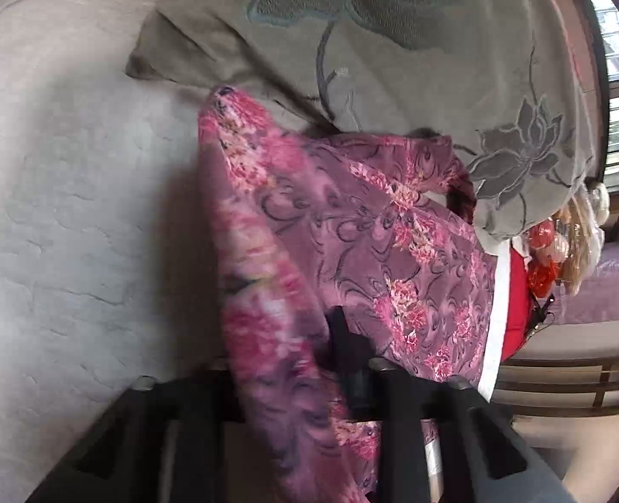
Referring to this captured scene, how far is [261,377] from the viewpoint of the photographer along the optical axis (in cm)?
7.0

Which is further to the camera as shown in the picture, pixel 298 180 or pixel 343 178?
pixel 343 178

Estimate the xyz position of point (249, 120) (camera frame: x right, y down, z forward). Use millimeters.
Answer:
(-28, -60, 109)

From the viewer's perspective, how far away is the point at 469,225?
24.6 centimetres

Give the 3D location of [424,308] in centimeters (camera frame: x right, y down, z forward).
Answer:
(9.3, 4.6, 19.5)

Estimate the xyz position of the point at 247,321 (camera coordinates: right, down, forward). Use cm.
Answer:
(-1.9, 2.1, 7.6)

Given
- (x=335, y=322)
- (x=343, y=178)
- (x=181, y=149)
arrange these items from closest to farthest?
1. (x=335, y=322)
2. (x=181, y=149)
3. (x=343, y=178)

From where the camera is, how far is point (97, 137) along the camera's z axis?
94mm

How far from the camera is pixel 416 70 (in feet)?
0.453

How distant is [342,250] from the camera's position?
0.141 metres

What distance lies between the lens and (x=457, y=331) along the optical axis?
24.6 cm

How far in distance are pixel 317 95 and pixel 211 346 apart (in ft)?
0.509

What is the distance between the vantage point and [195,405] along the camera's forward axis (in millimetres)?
62

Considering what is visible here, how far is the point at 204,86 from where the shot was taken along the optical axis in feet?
0.416

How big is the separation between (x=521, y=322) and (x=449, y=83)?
925mm

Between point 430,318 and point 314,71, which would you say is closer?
point 314,71

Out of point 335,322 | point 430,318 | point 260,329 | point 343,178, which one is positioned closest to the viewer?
point 260,329

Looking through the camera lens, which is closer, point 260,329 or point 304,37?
point 260,329

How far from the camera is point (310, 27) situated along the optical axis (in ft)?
0.358

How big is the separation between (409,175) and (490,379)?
1.811 feet

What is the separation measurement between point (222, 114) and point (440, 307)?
0.731 ft

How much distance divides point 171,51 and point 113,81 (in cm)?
3.9

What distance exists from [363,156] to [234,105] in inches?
3.46
